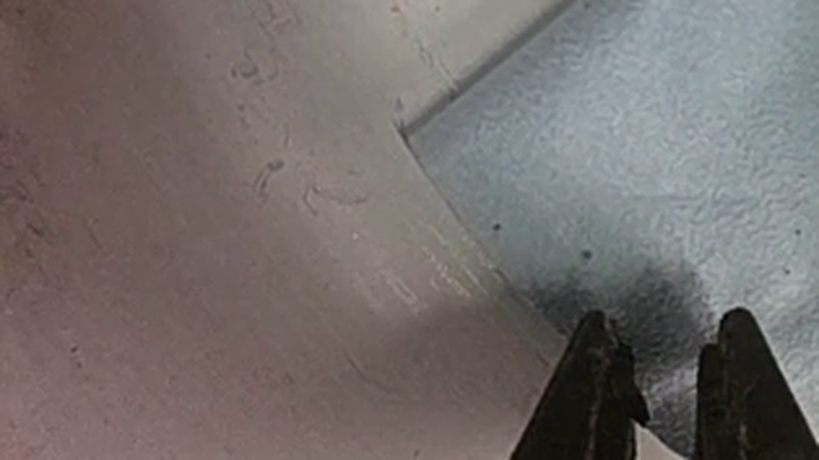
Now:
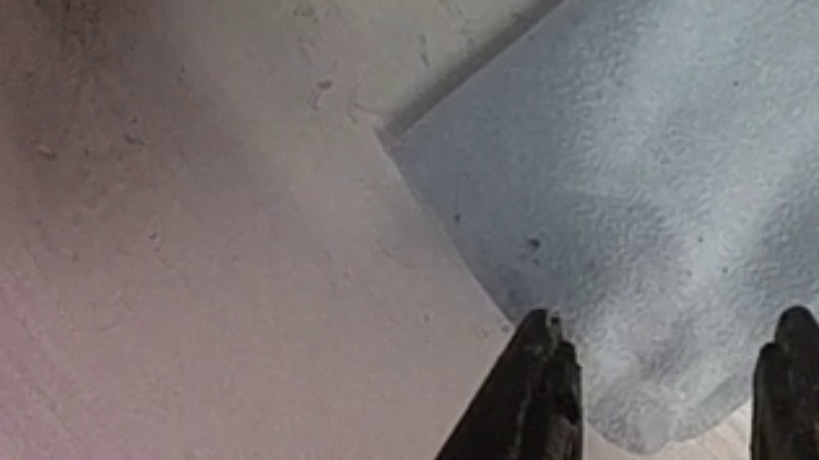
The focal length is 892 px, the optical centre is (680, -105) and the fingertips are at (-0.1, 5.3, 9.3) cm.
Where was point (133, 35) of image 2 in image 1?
[38, 98]
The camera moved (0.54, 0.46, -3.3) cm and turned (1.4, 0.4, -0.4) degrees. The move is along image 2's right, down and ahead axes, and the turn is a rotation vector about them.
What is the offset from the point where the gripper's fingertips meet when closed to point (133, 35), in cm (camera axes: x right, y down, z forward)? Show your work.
Same point in image 1: (38, 98)
Lens distortion: too large to triangulate
Depth: about 11.7 cm
Right of the camera: about -8.3 cm
Down from the camera: about 2.1 cm
Offset = (right, down, depth) - fingertips = (-8.3, 2.1, 11.7) - (-0.1, 5.3, 9.3) = (-8.2, -3.2, 2.4) cm
Between the fingers? no
